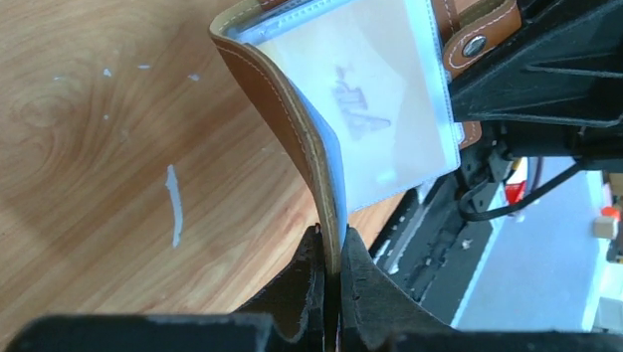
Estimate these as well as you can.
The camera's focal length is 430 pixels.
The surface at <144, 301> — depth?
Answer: Its depth is about 172 mm.
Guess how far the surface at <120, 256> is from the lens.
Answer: Approximately 166 mm.
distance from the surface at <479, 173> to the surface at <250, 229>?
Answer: ~234 mm
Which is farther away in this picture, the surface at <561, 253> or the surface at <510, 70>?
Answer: The surface at <561, 253>, it's more distant.
